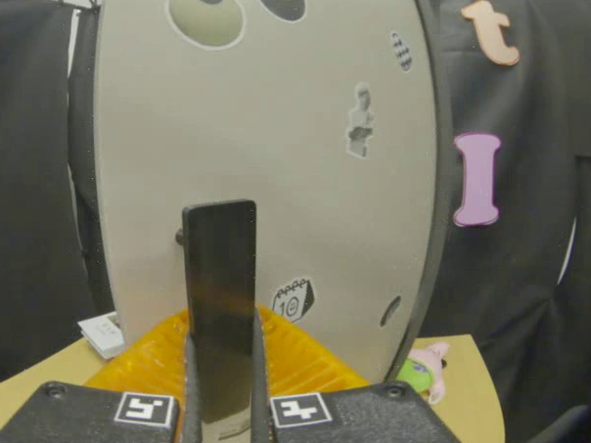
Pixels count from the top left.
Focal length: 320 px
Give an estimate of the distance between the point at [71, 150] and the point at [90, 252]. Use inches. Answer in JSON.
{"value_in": 18.6}
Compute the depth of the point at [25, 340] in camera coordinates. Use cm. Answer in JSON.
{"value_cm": 77.7}
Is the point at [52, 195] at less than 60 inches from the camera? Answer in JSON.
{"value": true}
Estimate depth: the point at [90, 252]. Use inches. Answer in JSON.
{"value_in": 41.1}
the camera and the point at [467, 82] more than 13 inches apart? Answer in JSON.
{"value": true}
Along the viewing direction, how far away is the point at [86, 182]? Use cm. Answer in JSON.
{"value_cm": 95.4}
